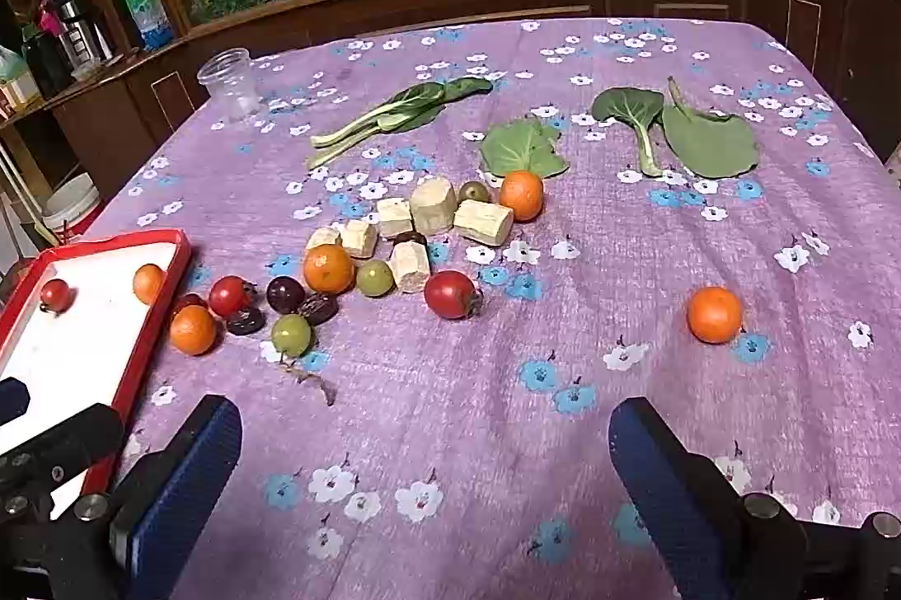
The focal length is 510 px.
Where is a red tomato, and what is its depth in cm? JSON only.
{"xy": [452, 294], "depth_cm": 30.8}
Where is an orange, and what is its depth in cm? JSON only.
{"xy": [521, 190], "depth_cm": 35.5}
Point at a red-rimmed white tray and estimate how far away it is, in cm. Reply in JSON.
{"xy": [77, 358], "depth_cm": 35.6}
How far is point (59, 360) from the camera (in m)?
0.356
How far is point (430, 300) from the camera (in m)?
0.317
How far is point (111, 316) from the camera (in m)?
0.388
